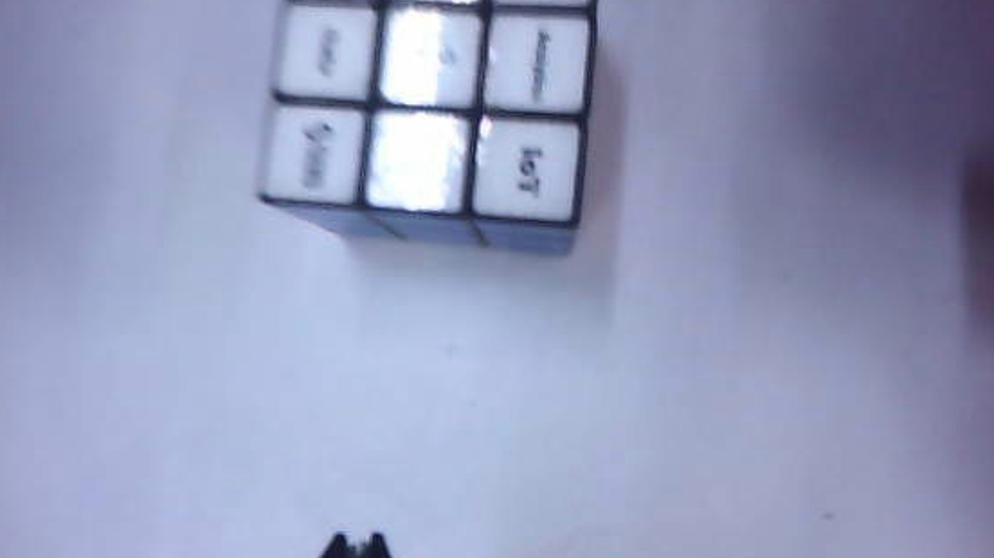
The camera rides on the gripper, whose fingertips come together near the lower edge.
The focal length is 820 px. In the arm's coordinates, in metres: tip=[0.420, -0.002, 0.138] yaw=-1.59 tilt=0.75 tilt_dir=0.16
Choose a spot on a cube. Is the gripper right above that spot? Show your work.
Cube: pixel (436, 40)
Where the gripper would land: (465, 471)
Offset right in the image ≈ 0.000 m
Offset up in the image ≈ 0.081 m
Image right, in the arm's axes = (cos(yaw), sin(yaw)) = (cos(-1.59), sin(-1.59)) = (-0.019, -1.000)
Image up, in the arm's axes = (-sin(yaw), cos(yaw)) = (1.000, -0.019)
Move = offset right × image right + offset up × image up = 0.000 × (-0.019, -1.000) + 0.081 × (1.000, -0.019) = (0.081, -0.002) m
Target = tip + move = (0.420, -0.002) + (0.081, -0.002) = (0.501, -0.004) m
Length of the move = √(0.081² + (-0.002)²) = 0.081 m
Lined up (within 0.02 m)? 0.081 ≥ 0.02, so no
